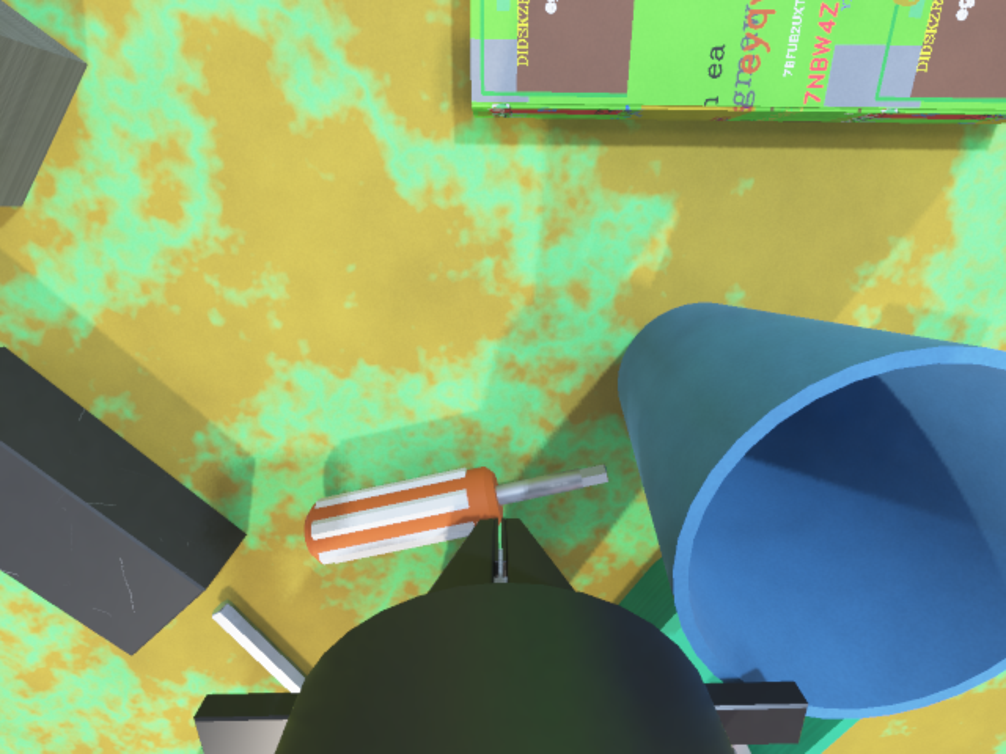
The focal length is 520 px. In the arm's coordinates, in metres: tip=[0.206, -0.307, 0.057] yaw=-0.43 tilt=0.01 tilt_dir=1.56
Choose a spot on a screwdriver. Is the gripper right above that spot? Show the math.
Screwdriver: at (423, 509)
Going straight down, the gripper lands at: (499, 458)
Error right in the image: about -0.028 m
Error up in the image: about -0.008 m
Image right, in the arm's axes = (cos(yaw), sin(yaw)) = (cos(-0.43), sin(-0.43)) = (0.909, -0.417)
Image up, in the arm's axes = (-sin(yaw), cos(yaw)) = (0.417, 0.909)
Move = error right * image right + error up * image up = -0.028 * (0.909, -0.417) + (-0.008) * (0.417, 0.909) = (-0.029, 0.004) m
New position = tip + move = (0.206, -0.307) + (-0.029, 0.004) = (0.177, -0.303) m
Length of the move = sqrt((-0.029)^2 + 0.004^2) = 0.029 m
Lined up (within 0.02 m)? 0.029 >= 0.02, so no
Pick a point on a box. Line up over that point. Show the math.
Box: at (98, 517)
Going straight down, the gripper lands at: (499, 458)
Error right in the image: about -0.139 m
Error up in the image: about -0.002 m
Image right, in the arm's axes = (cos(yaw), sin(yaw)) = (cos(-0.43), sin(-0.43)) = (0.909, -0.417)
Image up, in the arm's axes = (-sin(yaw), cos(yaw)) = (0.417, 0.909)
Move = error right * image right + error up * image up = -0.139 * (0.909, -0.417) + (-0.002) * (0.417, 0.909) = (-0.127, 0.056) m
New position = tip + move = (0.206, -0.307) + (-0.127, 0.056) = (0.079, -0.251) m
Length of the move = sqrt((-0.127)^2 + 0.056^2) = 0.139 m
Already lined up (within 0.02 m)? 0.139 >= 0.02, so no
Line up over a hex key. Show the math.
Hex key: at (258, 646)
Going straight down, the gripper lands at: (499, 458)
Error right in the image: about -0.110 m
Error up in the image: about -0.090 m
Image right, in the arm's axes = (cos(yaw), sin(yaw)) = (cos(-0.43), sin(-0.43)) = (0.909, -0.417)
Image up, in the arm's axes = (-sin(yaw), cos(yaw)) = (0.417, 0.909)
Move = error right * image right + error up * image up = -0.110 * (0.909, -0.417) + (-0.090) * (0.417, 0.909) = (-0.138, -0.036) m
New position = tip + move = (0.206, -0.307) + (-0.138, -0.036) = (0.068, -0.343) m
Length of the move = sqrt((-0.138)^2 + (-0.036)^2) = 0.143 m
Already lined up (within 0.02 m)? 0.143 >= 0.02, so no
